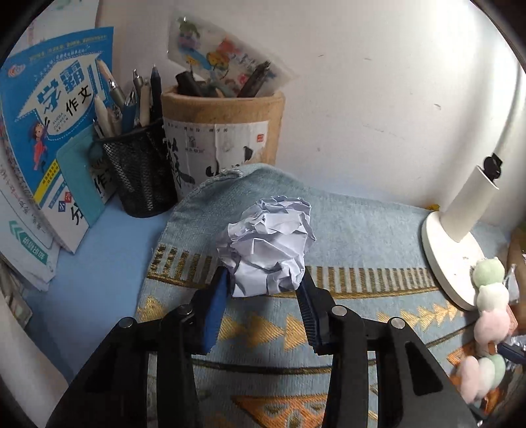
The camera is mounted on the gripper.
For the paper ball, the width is 56 mm.
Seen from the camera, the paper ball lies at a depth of 98 mm.
